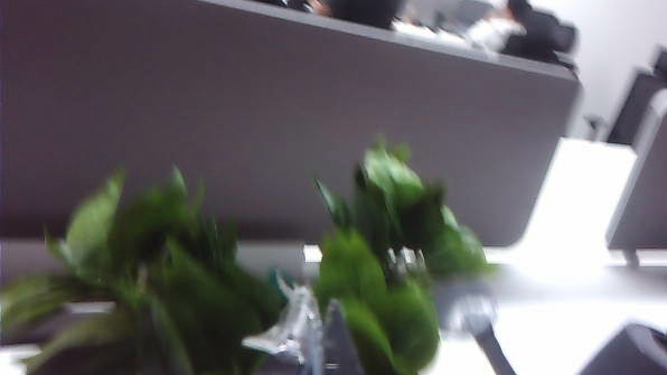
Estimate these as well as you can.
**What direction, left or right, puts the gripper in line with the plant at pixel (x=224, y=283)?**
Left

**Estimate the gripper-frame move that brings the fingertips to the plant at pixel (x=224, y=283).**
79 mm to the left, 158 mm down, 155 mm forward

